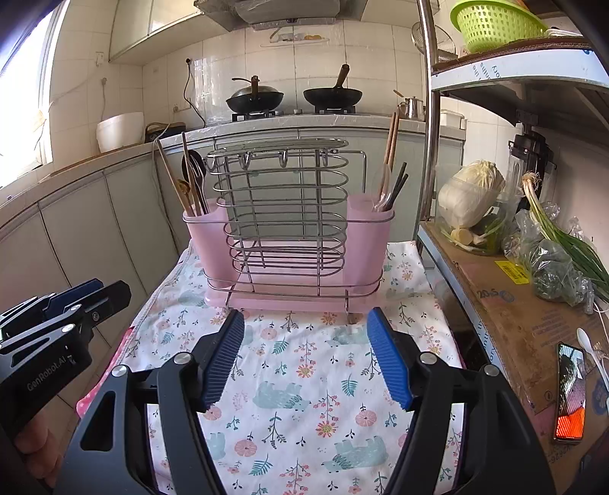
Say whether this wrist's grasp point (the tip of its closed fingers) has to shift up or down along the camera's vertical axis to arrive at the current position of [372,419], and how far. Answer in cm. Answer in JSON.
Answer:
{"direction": "down", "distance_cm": 14.6}

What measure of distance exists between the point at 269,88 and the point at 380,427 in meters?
1.38

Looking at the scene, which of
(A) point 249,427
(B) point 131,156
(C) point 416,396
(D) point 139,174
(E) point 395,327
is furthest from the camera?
(D) point 139,174

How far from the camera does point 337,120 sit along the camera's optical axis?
2.870 ft

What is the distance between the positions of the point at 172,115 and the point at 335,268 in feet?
5.96

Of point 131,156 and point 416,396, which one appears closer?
point 416,396

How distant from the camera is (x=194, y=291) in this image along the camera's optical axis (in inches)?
15.06

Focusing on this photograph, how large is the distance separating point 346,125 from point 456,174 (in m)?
0.59

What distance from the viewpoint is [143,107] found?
131.5cm

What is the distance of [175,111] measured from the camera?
1354 mm

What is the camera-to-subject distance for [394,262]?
43.5cm

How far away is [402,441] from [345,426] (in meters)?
0.07

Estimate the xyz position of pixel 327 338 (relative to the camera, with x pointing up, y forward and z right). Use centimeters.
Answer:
(-11.9, 30.4, 2.9)

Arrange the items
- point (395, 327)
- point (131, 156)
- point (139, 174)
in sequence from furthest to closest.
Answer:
1. point (139, 174)
2. point (131, 156)
3. point (395, 327)

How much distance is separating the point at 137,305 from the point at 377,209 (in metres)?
1.18

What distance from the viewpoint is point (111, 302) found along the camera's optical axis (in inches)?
4.28

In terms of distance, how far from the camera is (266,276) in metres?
0.37

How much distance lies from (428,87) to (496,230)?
0.38 meters

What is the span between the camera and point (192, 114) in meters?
1.37

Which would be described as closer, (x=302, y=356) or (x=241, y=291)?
(x=302, y=356)

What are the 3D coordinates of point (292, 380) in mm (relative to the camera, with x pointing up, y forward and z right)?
(-156, 251, -16)

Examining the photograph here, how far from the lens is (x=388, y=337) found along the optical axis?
93 mm

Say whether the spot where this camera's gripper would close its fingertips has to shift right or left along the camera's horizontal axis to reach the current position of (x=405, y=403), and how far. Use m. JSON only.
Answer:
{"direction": "right", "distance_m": 0.033}

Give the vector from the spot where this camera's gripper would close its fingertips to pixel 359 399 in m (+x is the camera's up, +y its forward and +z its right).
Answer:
(-0.132, 0.094, 0.059)

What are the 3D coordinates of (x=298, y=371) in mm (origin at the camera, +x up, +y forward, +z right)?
(-149, 262, -9)

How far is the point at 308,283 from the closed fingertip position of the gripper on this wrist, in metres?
0.22

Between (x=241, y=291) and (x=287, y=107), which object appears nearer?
(x=241, y=291)
